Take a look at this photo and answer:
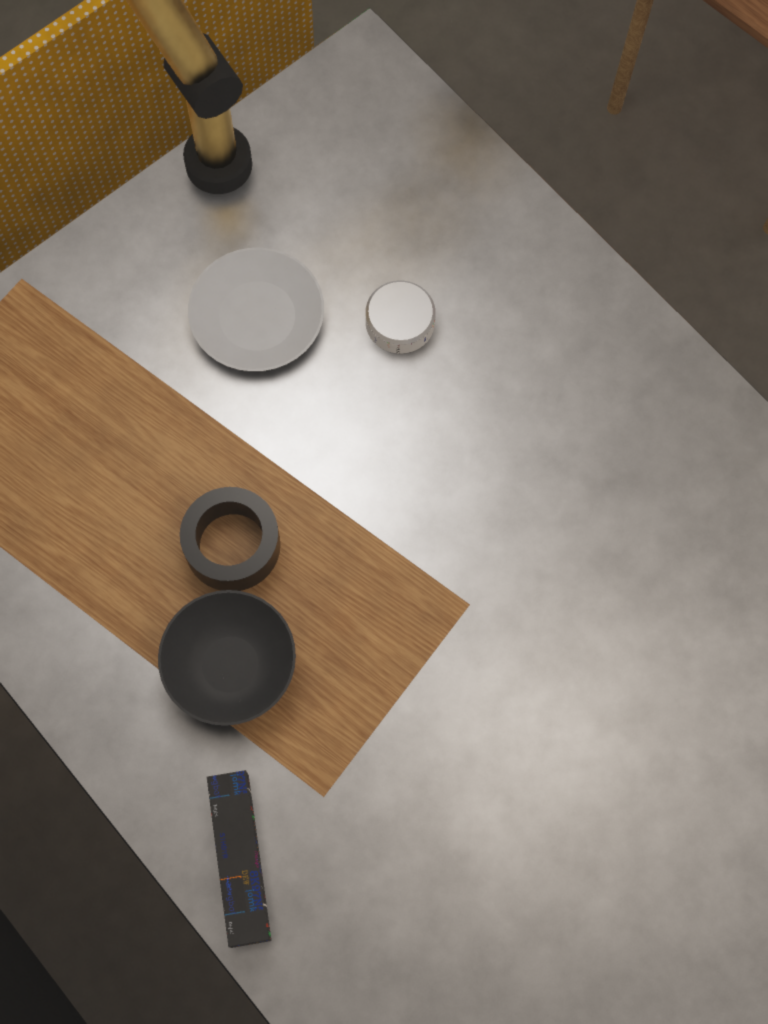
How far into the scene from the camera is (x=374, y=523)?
1.69 m

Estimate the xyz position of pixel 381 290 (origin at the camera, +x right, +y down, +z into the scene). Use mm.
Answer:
(-3, -268, 1739)

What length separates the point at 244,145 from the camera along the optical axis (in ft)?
5.90

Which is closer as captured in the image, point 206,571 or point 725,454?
point 206,571

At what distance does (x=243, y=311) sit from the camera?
5.782 ft

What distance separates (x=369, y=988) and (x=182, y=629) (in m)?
0.44

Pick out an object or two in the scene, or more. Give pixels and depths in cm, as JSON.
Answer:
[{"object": "plate", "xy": [256, 309], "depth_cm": 176.4}, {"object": "can", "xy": [400, 317], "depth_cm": 172.9}]

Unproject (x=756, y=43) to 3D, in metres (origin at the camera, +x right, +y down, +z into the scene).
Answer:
(0.728, -0.916, 2.812)

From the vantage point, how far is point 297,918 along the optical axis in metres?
1.55

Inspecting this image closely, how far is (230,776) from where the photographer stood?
5.090ft

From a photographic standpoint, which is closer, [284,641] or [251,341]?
[284,641]

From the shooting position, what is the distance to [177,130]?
208.8 centimetres

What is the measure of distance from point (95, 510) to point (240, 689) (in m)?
0.28

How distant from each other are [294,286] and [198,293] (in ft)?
0.39

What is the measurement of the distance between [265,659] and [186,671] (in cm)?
8.9

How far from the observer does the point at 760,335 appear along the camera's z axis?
103.06 inches

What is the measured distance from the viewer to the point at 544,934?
5.066ft

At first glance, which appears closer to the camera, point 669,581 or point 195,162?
point 669,581
